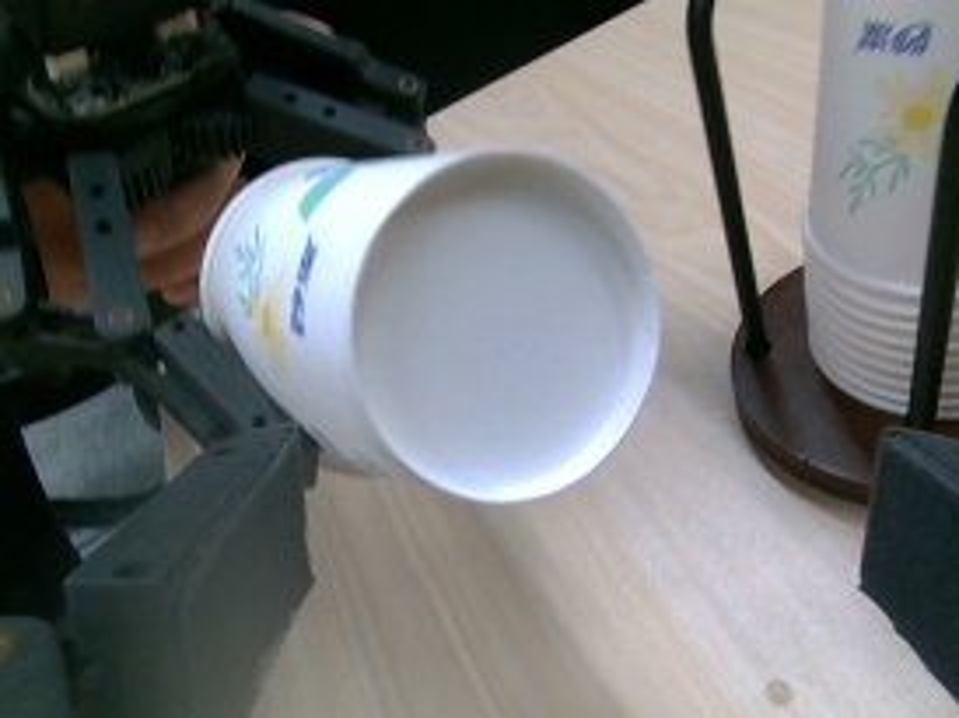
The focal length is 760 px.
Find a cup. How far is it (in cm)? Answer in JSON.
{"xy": [428, 299], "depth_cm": 10.7}
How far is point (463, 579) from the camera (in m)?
0.240
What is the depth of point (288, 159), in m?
0.192
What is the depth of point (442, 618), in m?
0.232
